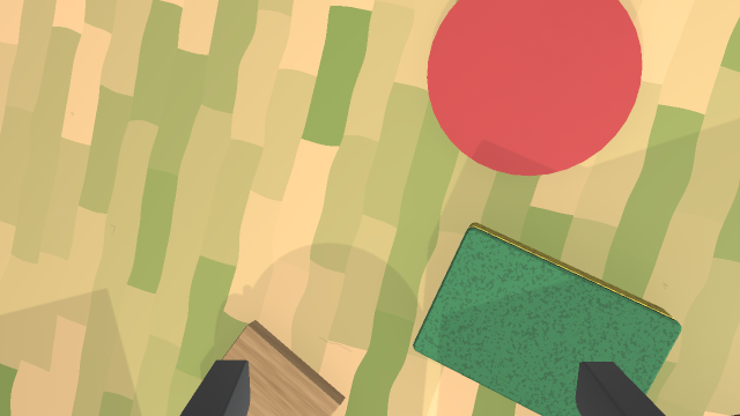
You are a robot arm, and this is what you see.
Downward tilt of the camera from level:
76 degrees
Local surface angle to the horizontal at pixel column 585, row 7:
0 degrees
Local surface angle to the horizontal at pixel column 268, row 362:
0 degrees
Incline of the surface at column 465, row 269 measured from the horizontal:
0 degrees
